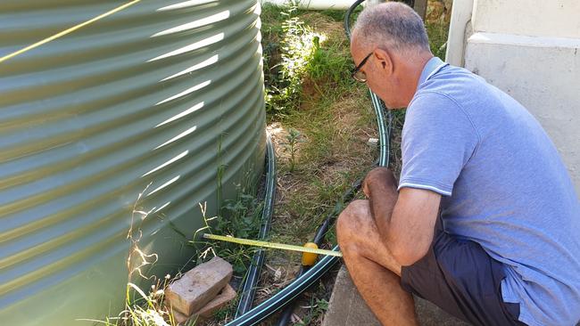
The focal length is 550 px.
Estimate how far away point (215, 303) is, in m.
2.406
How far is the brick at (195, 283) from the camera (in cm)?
235.4
